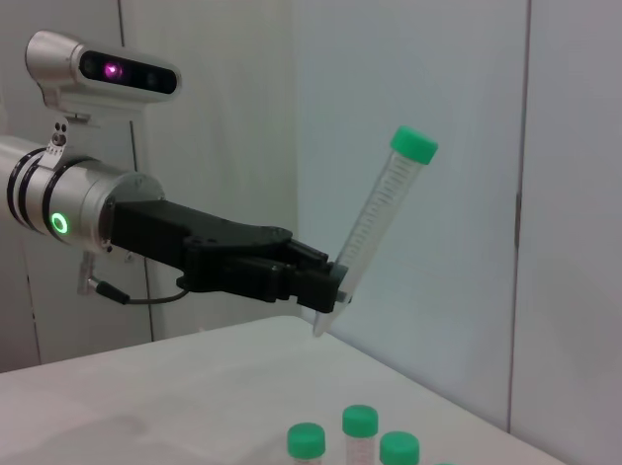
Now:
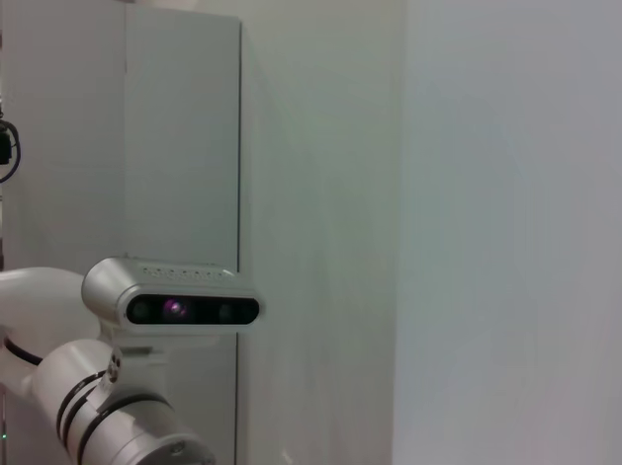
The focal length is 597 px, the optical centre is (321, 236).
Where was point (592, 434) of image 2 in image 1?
[465, 229]
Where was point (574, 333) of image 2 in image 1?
[448, 145]
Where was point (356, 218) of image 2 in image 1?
[252, 87]
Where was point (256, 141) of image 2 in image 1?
[139, 18]
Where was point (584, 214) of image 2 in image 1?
[456, 35]
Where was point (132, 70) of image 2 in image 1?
out of view
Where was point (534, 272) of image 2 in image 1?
[415, 98]
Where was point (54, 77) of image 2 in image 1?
out of view
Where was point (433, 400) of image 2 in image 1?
[334, 235]
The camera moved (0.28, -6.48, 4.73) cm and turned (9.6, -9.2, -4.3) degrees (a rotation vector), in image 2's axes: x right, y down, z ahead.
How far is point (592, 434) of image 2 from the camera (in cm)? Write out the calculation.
In image 1: (465, 229)
Lens distortion: small
Without the rotation = (465, 229) rotated by (-9.6, 9.2, 4.3) degrees = (571, 348)
Shift in y = 348 - 434 = -86 px
Pixels from centre = 348 - 236 = 112 px
Depth = (focal length × move down - pixels from centre × move ahead) / shift = (597 × (-6.48) - 112 × 4.73) / (-86) = (-3868.56 - 529.76) / (-86) = -4398.32 / (-86) = 51.1 cm
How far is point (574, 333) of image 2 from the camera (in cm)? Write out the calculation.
In image 1: (448, 145)
Lens distortion: small
Without the rotation = (448, 145) rotated by (-9.6, 9.2, 4.3) degrees = (554, 258)
Shift in y = 258 - 333 = -75 px
Pixels from centre = 258 - 236 = 22 px
Depth = (focal length × move down - pixels from centre × move ahead) / shift = (597 × (-6.48) - 22 × 4.73) / (-75) = (-3868.56 - 104.06) / (-75) = -3972.62 / (-75) = 53.0 cm
